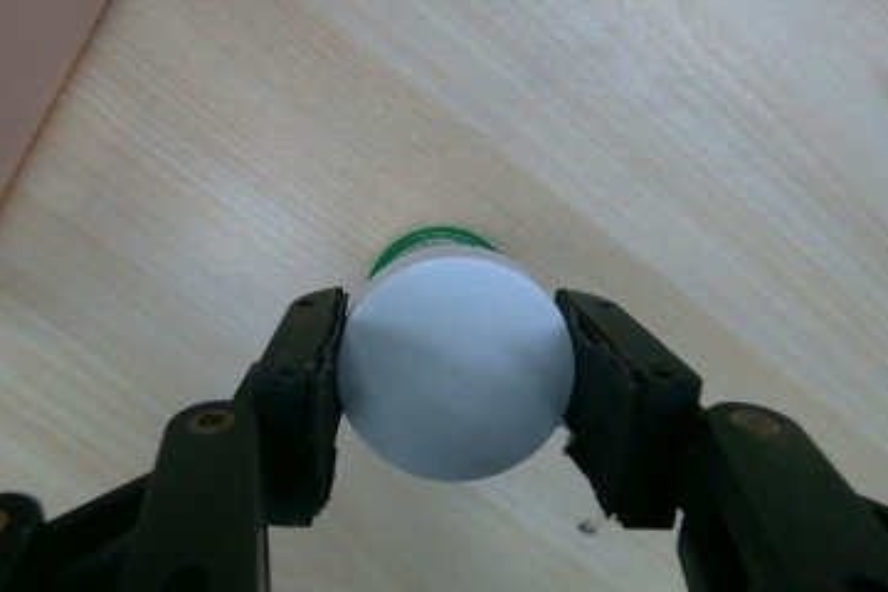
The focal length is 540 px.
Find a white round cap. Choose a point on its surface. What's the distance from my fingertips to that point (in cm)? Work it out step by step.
Where the fingertips would meet: at (443, 326), depth ≈ 11.2 cm
White round cap: at (457, 363), depth ≈ 8.4 cm
Forward = object depth - fingertip depth = 8.4 - 11.2 = -2.8 cm
Right of the fingertips ≈ 0.0 cm
Down from the fingertips ≈ 0.4 cm
Straight-line distance = √(forward² + right² + down²) = √((-2.8)² + 0.0² + 0.4²) = 2.8 cm
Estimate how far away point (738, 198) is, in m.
0.137
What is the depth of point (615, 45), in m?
0.129
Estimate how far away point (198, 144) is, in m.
0.136
